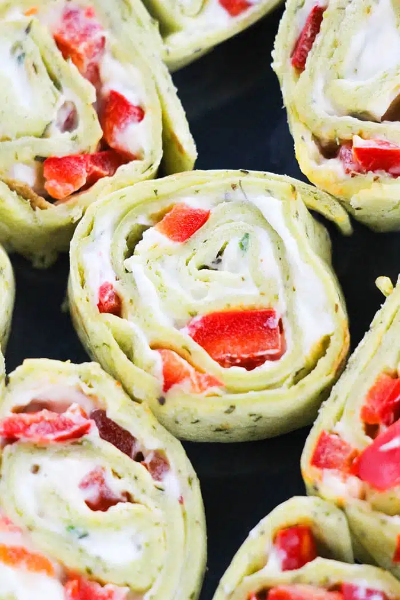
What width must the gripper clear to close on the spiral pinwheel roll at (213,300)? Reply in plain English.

roughly 0.043 meters

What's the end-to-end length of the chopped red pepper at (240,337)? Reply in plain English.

It comes to about 0.014 meters.

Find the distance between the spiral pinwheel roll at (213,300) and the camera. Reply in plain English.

Looks like 0.172 meters.

